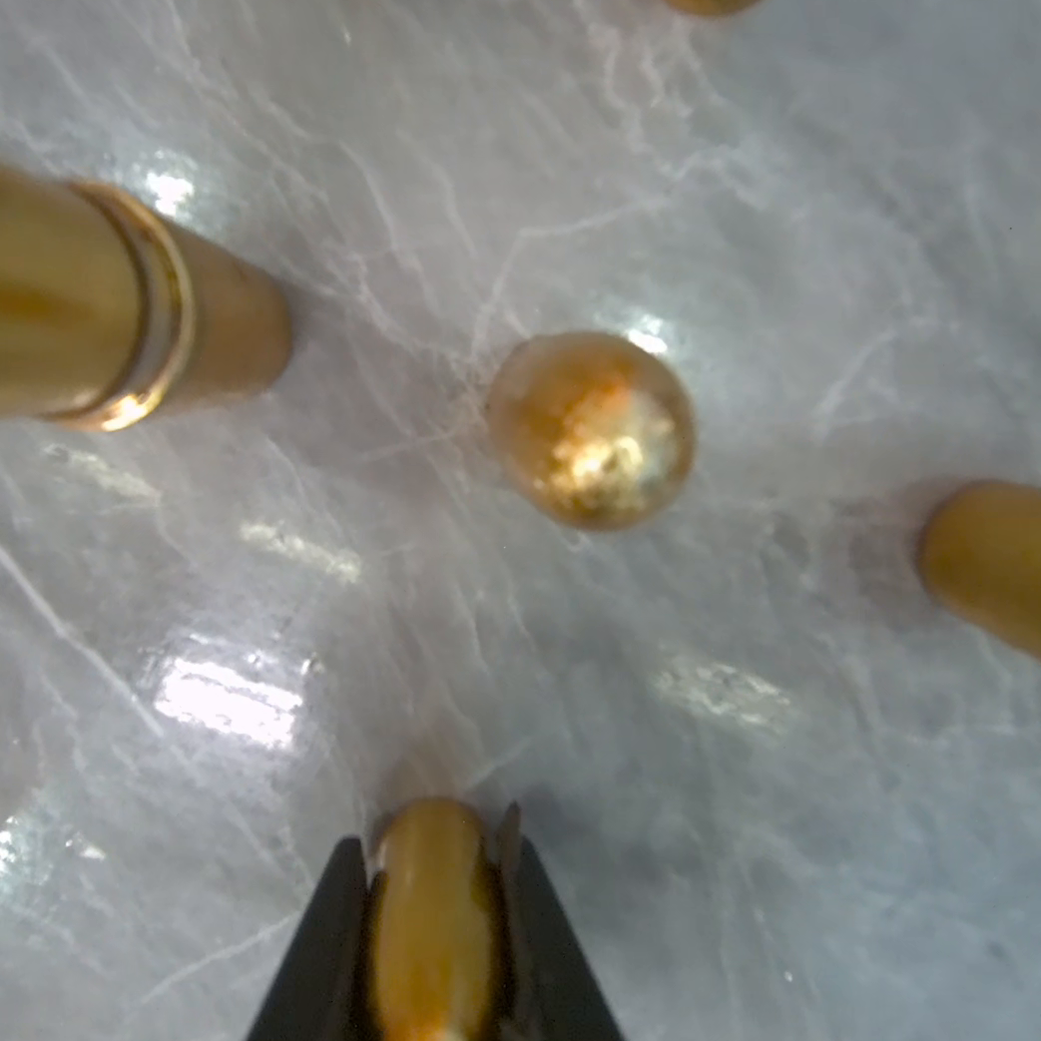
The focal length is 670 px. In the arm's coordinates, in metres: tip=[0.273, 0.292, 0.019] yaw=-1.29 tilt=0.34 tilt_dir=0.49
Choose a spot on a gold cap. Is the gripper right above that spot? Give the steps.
Gold cap: at (435, 941)
Where the gripper would land: (439, 873)
Error right in the picture ≈ 0.000 m
Error up in the picture ≈ 0.004 m
Picture right, in the arm's axes = (cos(yaw), sin(yaw)) = (cos(-1.29), sin(-1.29)) = (0.277, -0.961)
Picture up, in the arm's axes = (-sin(yaw), cos(yaw)) = (0.961, 0.277)
Move = error right × picture right + error up × picture up = 0.000 × (0.277, -0.961) + 0.004 × (0.961, 0.277) = (0.004, 0.001) m
Goal = tip + move = (0.273, 0.292) + (0.004, 0.001) = (0.277, 0.293) m
Length of the move = √(0.004² + 0.001²) = 0.004 m
Lined up (within 0.02 m)? 0.004 < 0.02, so yes
